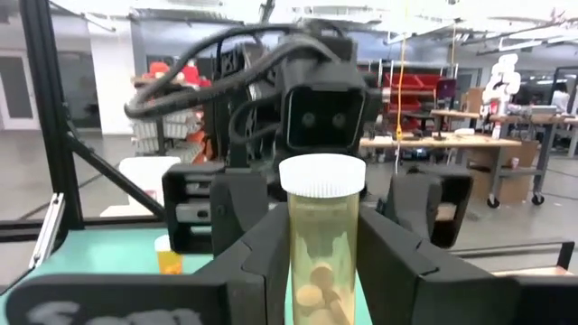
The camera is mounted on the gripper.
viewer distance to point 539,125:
3.19 m
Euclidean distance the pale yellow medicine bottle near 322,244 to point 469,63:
6.25 m
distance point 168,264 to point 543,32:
6.61 m
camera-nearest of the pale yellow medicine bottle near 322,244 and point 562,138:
the pale yellow medicine bottle near 322,244
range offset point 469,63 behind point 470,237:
2.67 m
